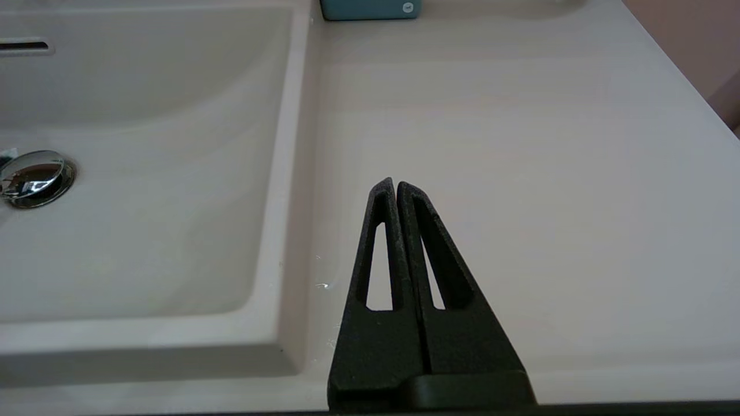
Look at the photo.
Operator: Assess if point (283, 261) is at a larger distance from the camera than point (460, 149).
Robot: No
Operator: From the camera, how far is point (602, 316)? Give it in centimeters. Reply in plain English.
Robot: The distance from the camera to point (602, 316) comes out to 24.8 centimeters.
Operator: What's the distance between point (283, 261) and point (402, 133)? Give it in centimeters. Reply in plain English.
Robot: The distance separating point (283, 261) and point (402, 133) is roughly 18.2 centimeters.
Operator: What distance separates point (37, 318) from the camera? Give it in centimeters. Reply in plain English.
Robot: The camera sees point (37, 318) at a depth of 30.1 centimeters.
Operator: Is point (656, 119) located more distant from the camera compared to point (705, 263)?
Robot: Yes
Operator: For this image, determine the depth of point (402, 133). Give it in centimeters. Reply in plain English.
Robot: The z-distance from the camera to point (402, 133) is 34.0 centimeters.
